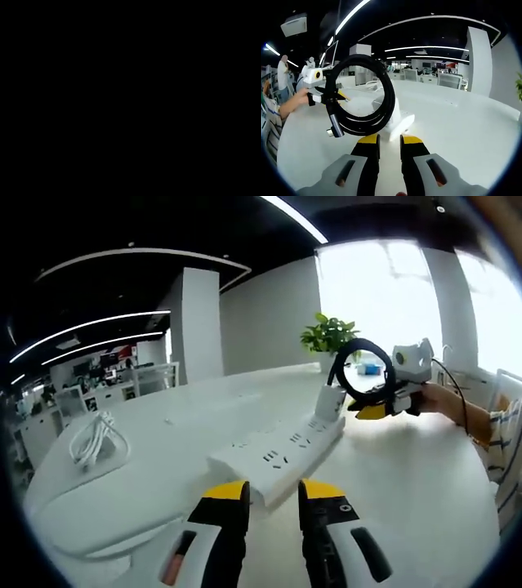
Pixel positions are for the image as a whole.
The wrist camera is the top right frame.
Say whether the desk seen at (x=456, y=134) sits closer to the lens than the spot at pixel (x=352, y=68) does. yes
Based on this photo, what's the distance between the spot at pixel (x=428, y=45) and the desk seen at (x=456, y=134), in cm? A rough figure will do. ~492cm
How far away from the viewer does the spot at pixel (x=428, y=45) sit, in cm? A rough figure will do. Looks like 366cm.
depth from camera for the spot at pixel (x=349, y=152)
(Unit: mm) Roughly 115mm from the viewpoint.
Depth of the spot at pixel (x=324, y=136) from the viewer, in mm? It's 135mm away.
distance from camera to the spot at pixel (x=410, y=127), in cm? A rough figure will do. I'd estimate 20cm.
